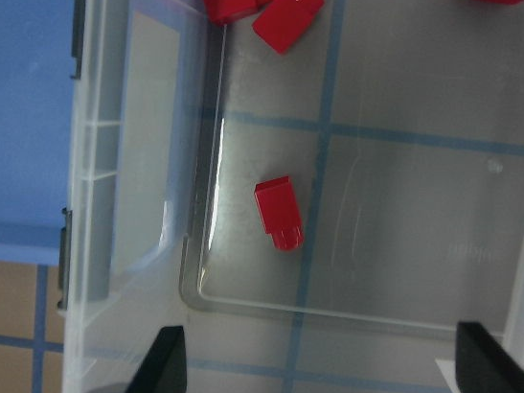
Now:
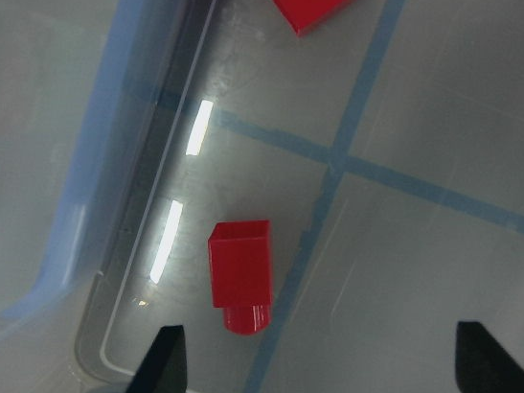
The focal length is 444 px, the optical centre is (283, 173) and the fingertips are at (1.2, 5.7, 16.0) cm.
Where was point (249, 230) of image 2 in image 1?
[278, 181]
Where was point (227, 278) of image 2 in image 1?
[270, 213]
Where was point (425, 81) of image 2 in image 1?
[368, 66]
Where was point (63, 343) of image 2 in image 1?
[173, 286]
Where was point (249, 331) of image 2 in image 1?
[292, 246]
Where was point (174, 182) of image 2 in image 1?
[223, 164]
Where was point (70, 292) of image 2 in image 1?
[173, 248]
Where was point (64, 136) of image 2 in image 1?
[165, 143]
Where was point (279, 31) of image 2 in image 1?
[268, 55]
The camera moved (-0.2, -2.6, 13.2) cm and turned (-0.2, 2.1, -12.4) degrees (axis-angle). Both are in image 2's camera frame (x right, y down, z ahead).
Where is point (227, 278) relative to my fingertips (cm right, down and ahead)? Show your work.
In image 1: (270, 213)
Lens distortion: small
Without the rotation = (270, 213) rotated by (0.2, -2.1, 12.4) degrees = (246, 206)
Shift in y = 206 - 278 = -72 px
Pixels from centre = 206 - 173 = 33 px
Depth = (focal length * move down - pixels from centre * move ahead) / shift = (444 * (-2.6) - 33 * 13.2) / (-72) = (-1154.4 - 435.6) / (-72) = -1590 / (-72) = 22.1 cm
Right of the camera = (x - centre x) * depth / focal length = (227 - 283) * 22.1 / 444 = -2.8 cm
Down from the camera = (y - centre y) * depth / focal length = (278 - 173) * 22.1 / 444 = 5.2 cm
From the fingertips = (right, down, depth) - fingertips = (-2.8, 5.2, 22.1) - (1.2, 5.7, 16.0) = (-4.0, -0.5, 6.1) cm
Would the fingertips close on that exact spot? no
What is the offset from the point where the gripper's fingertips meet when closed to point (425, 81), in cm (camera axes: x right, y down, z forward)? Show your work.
In image 1: (368, 66)
Lens distortion: small
Without the rotation = (368, 66) rotated by (0.2, -2.1, 12.4) degrees = (372, 84)
Shift in x = 372 - 425 = -53 px
Pixels from centre = 372 - 283 = 89 px
Depth = (focal length * move right - pixels from centre * move ahead) / shift = (444 * (-0.2) - 89 * 13.2) / (-53) = (-88.8 - 1174.8) / (-53) = -1263.6 / (-53) = 23.8 cm
Right of the camera = (x - centre x) * depth / focal length = (425 - 283) * 23.8 / 444 = 7.6 cm
Down from the camera = (y - centre y) * depth / focal length = (81 - 173) * 23.8 / 444 = -4.9 cm
From the fingertips = (right, down, depth) - fingertips = (7.6, -4.9, 23.8) - (1.2, 5.7, 16.0) = (6.4, -10.6, 7.8) cm
Would the fingertips close on that exact spot? no
